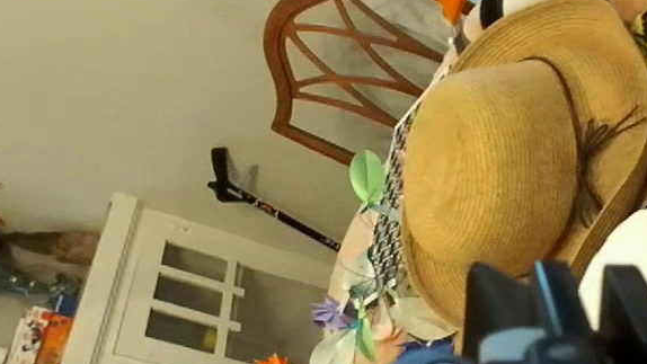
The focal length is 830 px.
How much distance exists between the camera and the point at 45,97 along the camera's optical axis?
221.9cm

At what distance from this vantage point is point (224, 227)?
99.52 inches

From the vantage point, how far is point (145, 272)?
7.631 feet

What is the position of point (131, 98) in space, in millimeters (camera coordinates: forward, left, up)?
(2215, 482, 210)

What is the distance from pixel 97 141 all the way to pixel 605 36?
1.835m

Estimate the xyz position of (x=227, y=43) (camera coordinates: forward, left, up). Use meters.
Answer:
(2.082, 0.227, 0.335)

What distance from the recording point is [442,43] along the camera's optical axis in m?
1.762

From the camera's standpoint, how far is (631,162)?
626 mm

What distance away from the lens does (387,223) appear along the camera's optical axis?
0.952 metres

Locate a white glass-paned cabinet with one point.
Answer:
(202,294)

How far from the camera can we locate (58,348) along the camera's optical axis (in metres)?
2.144

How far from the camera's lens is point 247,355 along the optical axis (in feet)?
7.428

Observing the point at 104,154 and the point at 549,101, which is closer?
the point at 549,101

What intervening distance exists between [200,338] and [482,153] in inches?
67.55

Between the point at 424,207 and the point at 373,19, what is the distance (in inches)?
40.61

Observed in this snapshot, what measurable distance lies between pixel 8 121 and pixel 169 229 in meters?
0.505

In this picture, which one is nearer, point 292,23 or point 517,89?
point 517,89

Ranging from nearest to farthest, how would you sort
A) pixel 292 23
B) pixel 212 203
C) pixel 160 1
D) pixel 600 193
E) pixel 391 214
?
pixel 600 193 < pixel 391 214 < pixel 292 23 < pixel 160 1 < pixel 212 203
